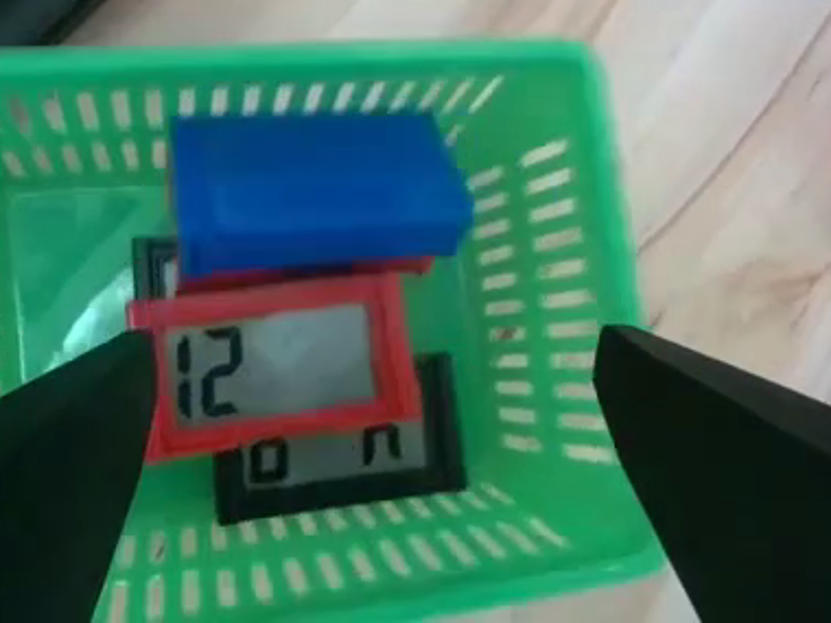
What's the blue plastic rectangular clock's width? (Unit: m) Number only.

0.03

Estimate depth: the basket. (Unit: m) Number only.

0.16

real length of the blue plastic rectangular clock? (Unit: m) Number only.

0.06

